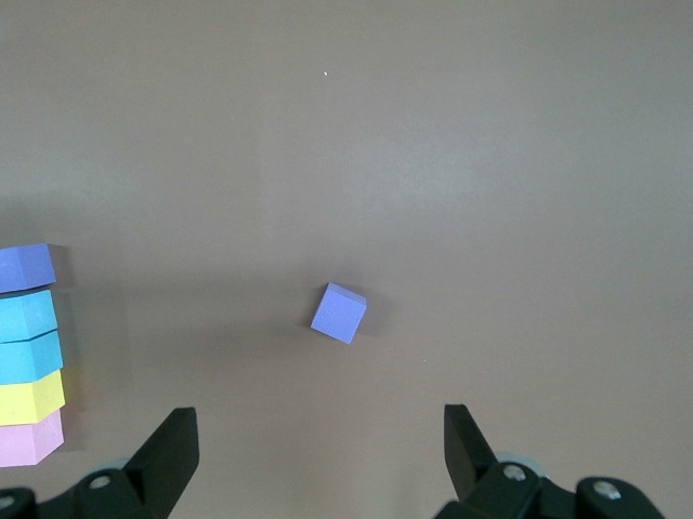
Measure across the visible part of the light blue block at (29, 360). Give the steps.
True size ≈ 5.9 cm
Edges: (25, 341), (34, 381)
Size in the image = √((34 - 25)² + (381 - 341)²) = 41 px
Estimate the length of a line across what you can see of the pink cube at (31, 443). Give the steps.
True size ≈ 6.0 cm
Edges: (26, 425), (37, 463)
Size in the image = √((37 - 26)² + (463 - 425)²) = 40 px
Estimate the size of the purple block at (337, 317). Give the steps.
True size ≈ 6.8 cm
Edges: (330, 336), (349, 291)
Size in the image = √((349 - 330)² + (336 - 291)²) = 49 px
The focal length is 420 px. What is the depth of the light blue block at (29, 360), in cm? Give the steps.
Distance from the camera = focal length · true size / size in the image = 420 · 5.9 / 41 = 60.4 cm
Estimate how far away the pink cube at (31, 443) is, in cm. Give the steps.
Distance from the camera = focal length · true size / size in the image = 420 · 6.0 / 40 = 63.0 cm
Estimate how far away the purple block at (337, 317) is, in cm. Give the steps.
Distance from the camera = focal length · true size / size in the image = 420 · 6.8 / 49 = 58.3 cm
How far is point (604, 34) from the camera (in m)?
0.589
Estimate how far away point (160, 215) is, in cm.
62.3
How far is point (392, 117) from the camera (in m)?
0.605
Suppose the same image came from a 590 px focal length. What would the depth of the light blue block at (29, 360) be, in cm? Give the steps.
Distance from the camera = focal length · true size / size in the image = 590 · 5.9 / 41 = 84.9 cm
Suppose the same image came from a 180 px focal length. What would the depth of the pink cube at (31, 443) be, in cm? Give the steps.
Distance from the camera = focal length · true size / size in the image = 180 · 6.0 / 40 = 27.0 cm
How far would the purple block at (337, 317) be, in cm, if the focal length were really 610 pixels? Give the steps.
Distance from the camera = focal length · true size / size in the image = 610 · 6.8 / 49 = 84.7 cm
